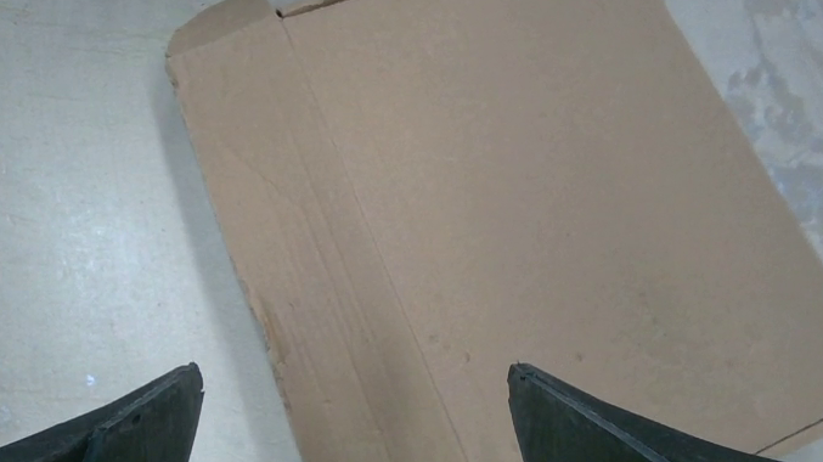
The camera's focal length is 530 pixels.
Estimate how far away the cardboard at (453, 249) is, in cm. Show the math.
Real size: about 23.5 cm
Edges: (257, 319), (748, 145)
Apparent size = sqrt((748 - 257)^2 + (319 - 145)^2) = 521 px
Depth = focal length * real size / apparent size = 530 * 23.5 / 521 = 23.9 cm
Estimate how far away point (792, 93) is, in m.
0.323
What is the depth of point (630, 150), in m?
0.236
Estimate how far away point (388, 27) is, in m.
0.246
